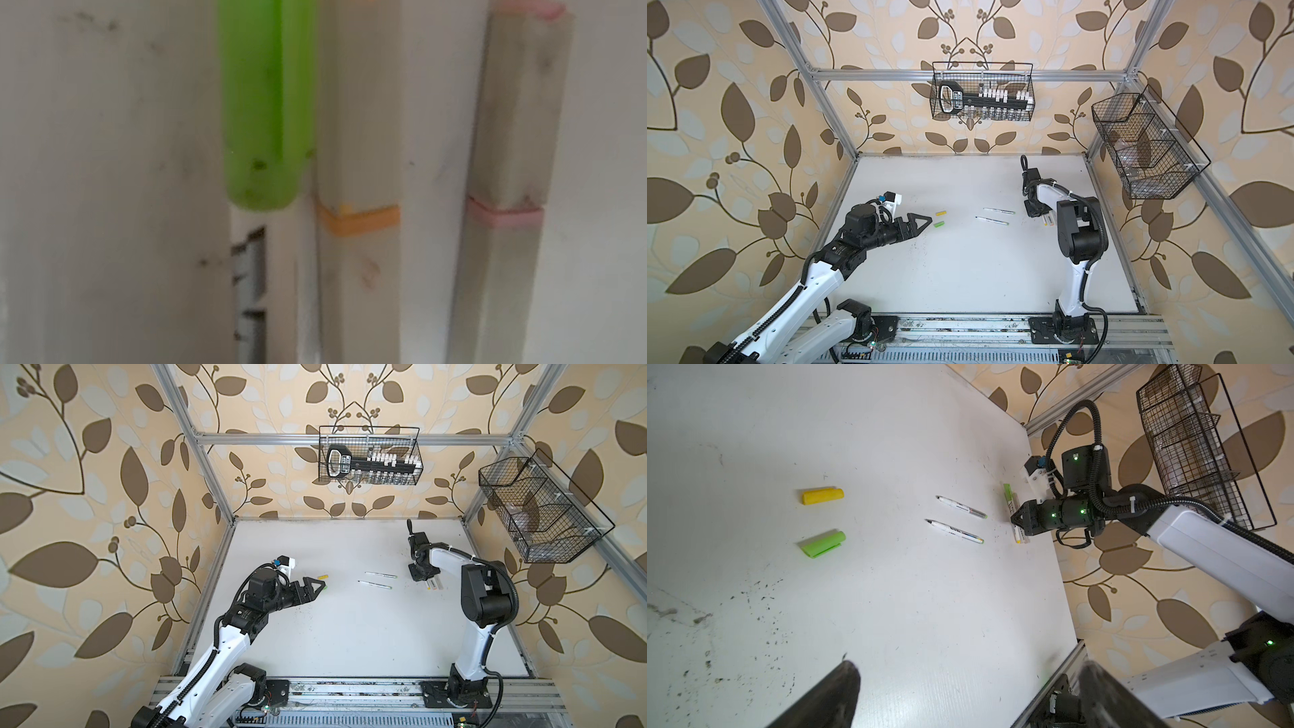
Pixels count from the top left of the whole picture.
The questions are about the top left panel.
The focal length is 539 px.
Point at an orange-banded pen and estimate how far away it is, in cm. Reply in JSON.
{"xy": [359, 313], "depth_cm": 10.0}
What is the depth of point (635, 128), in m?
0.123
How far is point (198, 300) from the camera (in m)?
0.097
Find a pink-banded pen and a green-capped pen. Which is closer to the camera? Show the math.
Pink-banded pen: at (489, 313), depth ≈ 11.3 cm
Green-capped pen: at (259, 297), depth ≈ 8.1 cm
Compare the depths: 8.1 < 11.3
Closer: green-capped pen
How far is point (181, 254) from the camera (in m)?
0.093
